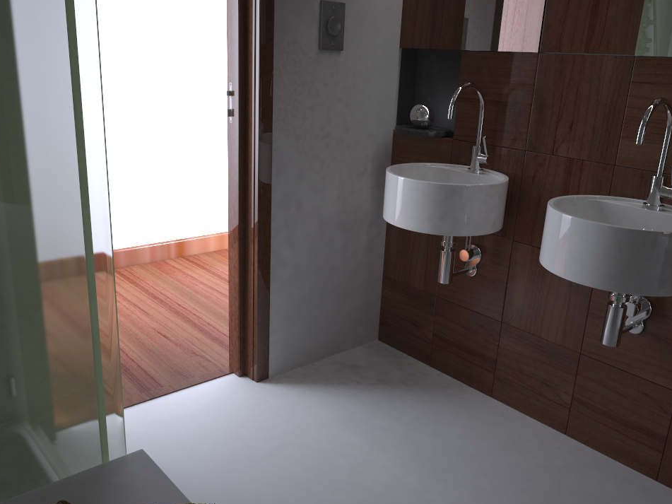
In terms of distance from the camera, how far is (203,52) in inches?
144

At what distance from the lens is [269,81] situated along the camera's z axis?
2.14 metres

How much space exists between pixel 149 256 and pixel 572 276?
8.93 feet

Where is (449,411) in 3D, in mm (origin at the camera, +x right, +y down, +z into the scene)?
(421, 591, 2309)

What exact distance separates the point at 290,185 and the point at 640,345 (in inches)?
50.8

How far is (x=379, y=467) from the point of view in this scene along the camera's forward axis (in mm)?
1973

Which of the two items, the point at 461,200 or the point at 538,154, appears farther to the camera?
the point at 538,154

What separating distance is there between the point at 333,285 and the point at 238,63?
0.96 meters

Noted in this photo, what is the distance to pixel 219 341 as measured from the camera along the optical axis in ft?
9.08

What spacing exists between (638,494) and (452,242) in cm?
98

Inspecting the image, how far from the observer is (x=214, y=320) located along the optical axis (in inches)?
118

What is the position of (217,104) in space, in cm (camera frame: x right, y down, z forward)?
(-71, -89, 380)

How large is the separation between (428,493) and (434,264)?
0.95 m

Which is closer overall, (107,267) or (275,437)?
(107,267)

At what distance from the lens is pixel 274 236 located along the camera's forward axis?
2324mm

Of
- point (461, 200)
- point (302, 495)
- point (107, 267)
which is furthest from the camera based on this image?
point (461, 200)

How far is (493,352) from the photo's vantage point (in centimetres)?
238

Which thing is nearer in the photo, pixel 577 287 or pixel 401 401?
pixel 577 287

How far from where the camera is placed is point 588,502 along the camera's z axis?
73.0 inches

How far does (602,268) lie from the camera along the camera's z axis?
61.5 inches

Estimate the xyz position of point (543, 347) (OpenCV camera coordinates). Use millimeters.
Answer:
(733, 337, 2203)

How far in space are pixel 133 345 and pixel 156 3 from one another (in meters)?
1.89

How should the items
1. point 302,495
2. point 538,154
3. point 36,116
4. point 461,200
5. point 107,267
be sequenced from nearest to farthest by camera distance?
point 36,116
point 107,267
point 302,495
point 461,200
point 538,154
